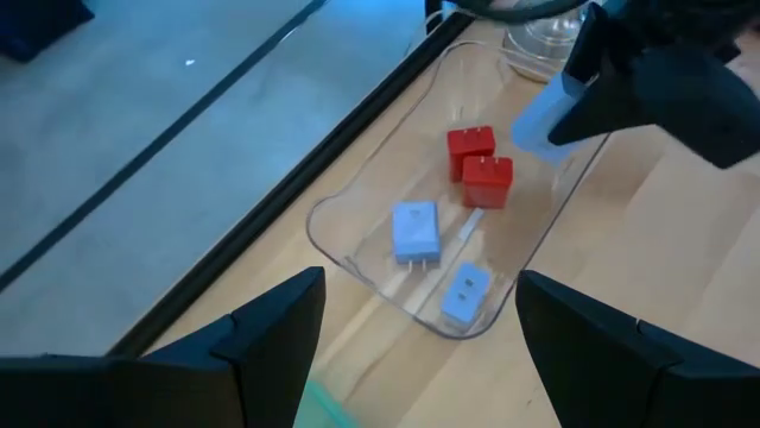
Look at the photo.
1. Distance from the end of the fingers to the blue block seen at x=416, y=214, please.
[A] 4.3 centimeters
[B] 8.1 centimeters
[C] 27.8 centimeters
[D] 15.0 centimeters
C
2. Sideways move to line up with the red block seen at x=470, y=142, please.
[A] left: 7.5 centimeters
[B] right: 7.5 centimeters
B
3. If the hand keeps moving straight where it points, how far until the fingertips are level with the red block seen at x=470, y=142?
[A] 14.6 centimeters
[B] 28.4 centimeters
[C] 107.9 centimeters
[D] 55.3 centimeters
B
